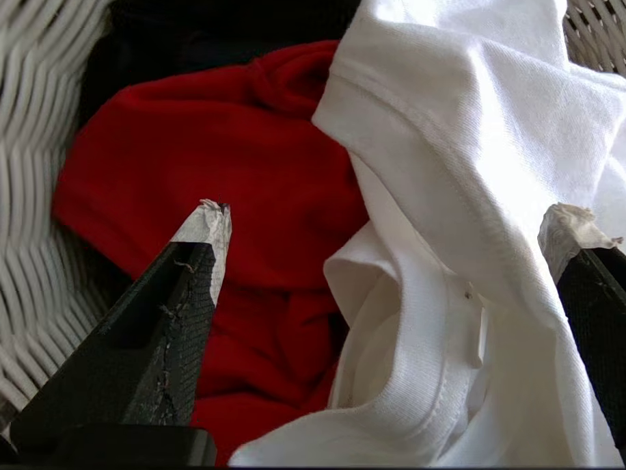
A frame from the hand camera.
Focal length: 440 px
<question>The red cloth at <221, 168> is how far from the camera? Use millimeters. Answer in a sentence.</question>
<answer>It's about 200 millimetres away.</answer>
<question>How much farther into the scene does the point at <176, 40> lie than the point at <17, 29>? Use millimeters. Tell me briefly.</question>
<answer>About 48 millimetres further away.</answer>
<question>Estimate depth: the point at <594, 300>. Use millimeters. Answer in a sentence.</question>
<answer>The depth is 87 millimetres.</answer>
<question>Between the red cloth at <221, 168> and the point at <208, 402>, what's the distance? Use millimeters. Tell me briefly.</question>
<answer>Straight line: 103 millimetres.</answer>
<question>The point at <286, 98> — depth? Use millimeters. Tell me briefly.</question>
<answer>Roughly 188 millimetres from the viewpoint.</answer>
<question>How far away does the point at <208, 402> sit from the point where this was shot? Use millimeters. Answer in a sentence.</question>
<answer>The point at <208, 402> sits about 202 millimetres away.</answer>
